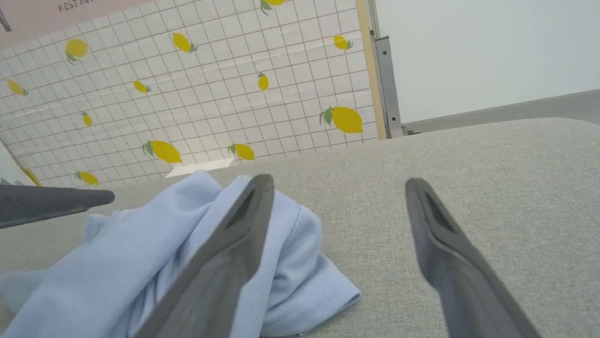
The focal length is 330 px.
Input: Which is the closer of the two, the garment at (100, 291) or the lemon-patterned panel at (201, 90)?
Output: garment
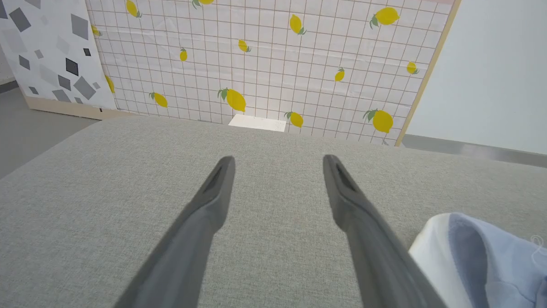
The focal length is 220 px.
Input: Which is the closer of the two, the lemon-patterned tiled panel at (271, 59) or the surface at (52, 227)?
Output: surface at (52, 227)
